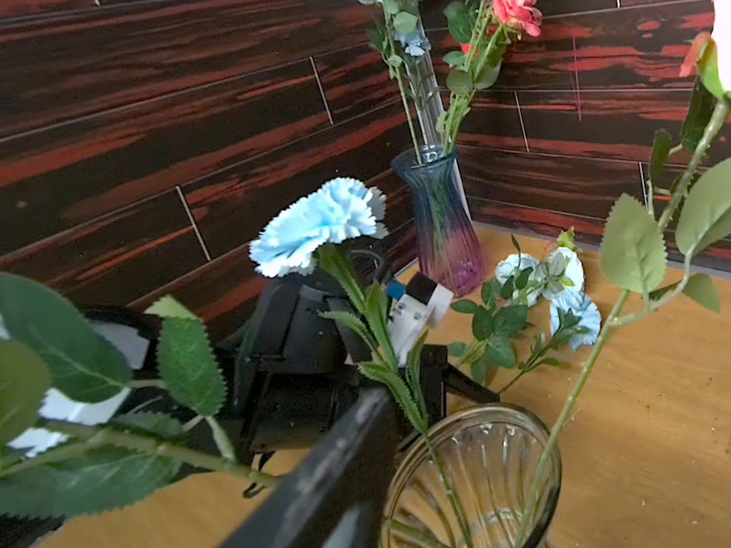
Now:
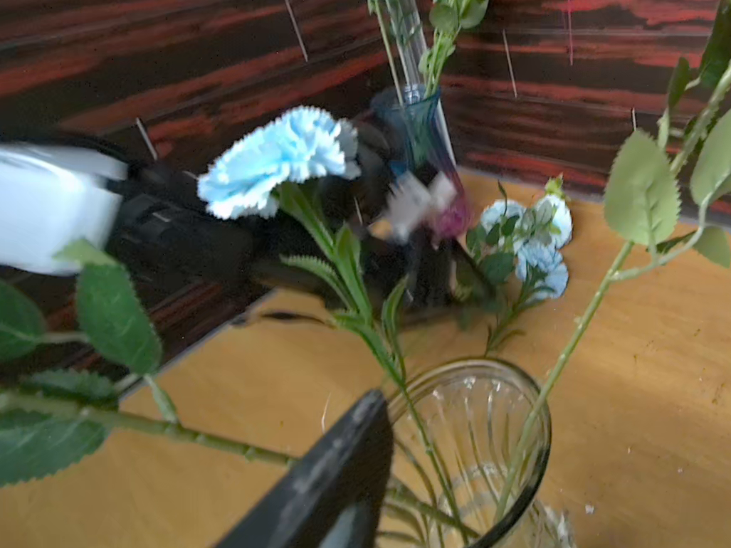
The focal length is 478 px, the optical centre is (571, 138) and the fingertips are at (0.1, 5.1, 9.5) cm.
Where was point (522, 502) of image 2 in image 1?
[534, 538]
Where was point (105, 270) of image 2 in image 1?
[185, 323]
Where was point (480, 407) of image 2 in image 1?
[495, 452]
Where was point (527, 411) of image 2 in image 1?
[538, 453]
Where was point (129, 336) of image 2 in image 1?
[200, 380]
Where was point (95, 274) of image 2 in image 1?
[176, 327]
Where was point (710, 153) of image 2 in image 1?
[691, 210]
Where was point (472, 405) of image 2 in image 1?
[488, 451]
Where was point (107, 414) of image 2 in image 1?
[178, 450]
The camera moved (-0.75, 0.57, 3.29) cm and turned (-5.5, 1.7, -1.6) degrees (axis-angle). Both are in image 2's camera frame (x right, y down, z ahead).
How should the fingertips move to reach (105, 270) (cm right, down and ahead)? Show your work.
Same point in image 1: (185, 323)
Lens distortion: small
Corrected for the turn = (185, 323) rotated by (5.5, -1.7, 1.6) degrees = (169, 265)
Parallax in x = 169 − 105 = 64 px
Pixels from centre = 169 − 571 = -402 px
Depth = (focal length × move right − pixels from centre × move ahead) / parallax = (478 × (-0.75) − (-402) × 3.29) / 64 = (-358.5 − (-1322.58)) / 64 = 964.08 / 64 = 15.1 cm
Right of the camera ≈ -14.8 cm
Down from the camera ≈ 3.9 cm
Offset = (right, down, depth) − fingertips = (-14.8, 3.9, 15.1) − (0.1, 5.1, 9.5) = (-14.9, -1.2, 5.6) cm
Between the fingers? no
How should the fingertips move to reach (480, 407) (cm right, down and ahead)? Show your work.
Same point in image 1: (495, 452)
Lens distortion: small, but non-square pixels can throw off triangulation
Estimated depth ≈ 26.7 cm
Right of the camera ≈ -5.1 cm
Down from the camera ≈ 14.0 cm
Offset = (right, down, depth) − fingertips = (-5.1, 14.0, 26.7) − (0.1, 5.1, 9.5) = (-5.2, 8.9, 17.2) cm
Between the fingers? no
